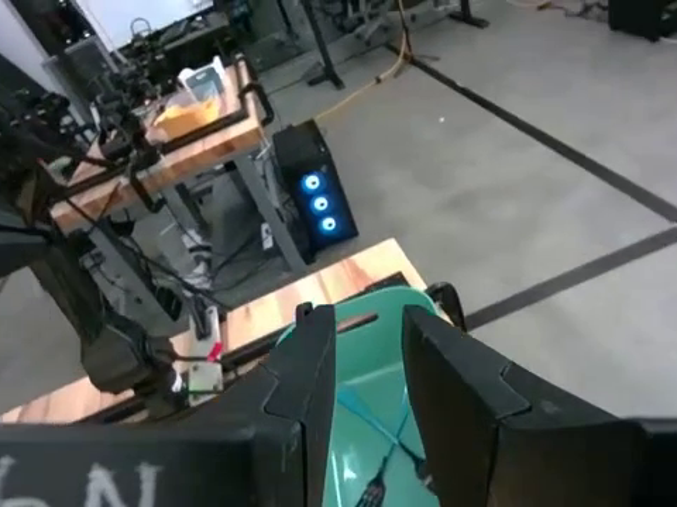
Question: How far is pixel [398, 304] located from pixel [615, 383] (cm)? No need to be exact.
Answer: around 111cm

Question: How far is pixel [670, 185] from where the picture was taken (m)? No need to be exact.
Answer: around 1.84m

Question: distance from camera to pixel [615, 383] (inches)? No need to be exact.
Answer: around 52in

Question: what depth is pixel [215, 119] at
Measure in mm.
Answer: around 1662mm

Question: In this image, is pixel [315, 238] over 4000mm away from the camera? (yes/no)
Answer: no

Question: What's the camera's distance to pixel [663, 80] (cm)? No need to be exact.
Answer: around 243cm

